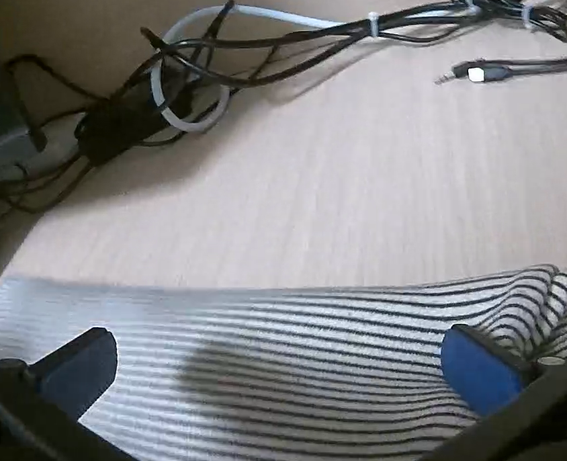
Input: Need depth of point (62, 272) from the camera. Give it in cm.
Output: 33.5 cm
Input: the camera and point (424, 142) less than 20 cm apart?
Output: no
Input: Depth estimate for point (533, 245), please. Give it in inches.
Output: 7.1 in
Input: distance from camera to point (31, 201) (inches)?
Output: 18.4 in
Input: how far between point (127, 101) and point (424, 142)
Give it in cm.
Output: 27.7 cm
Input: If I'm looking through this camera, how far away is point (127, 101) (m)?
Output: 0.421 m
